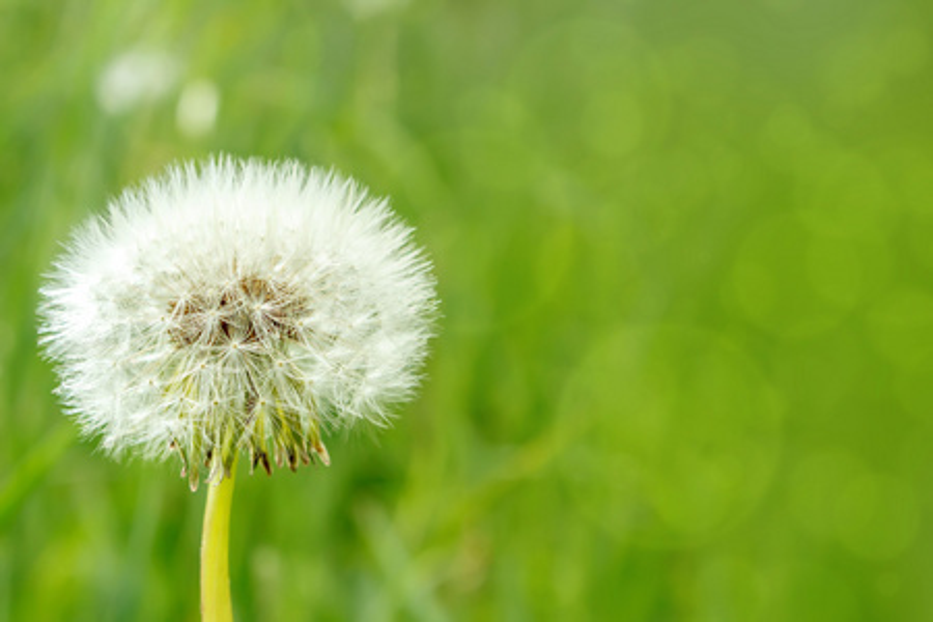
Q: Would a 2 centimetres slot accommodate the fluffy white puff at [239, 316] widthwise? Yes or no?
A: No
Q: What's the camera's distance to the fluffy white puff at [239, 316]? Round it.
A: 19 centimetres or so.
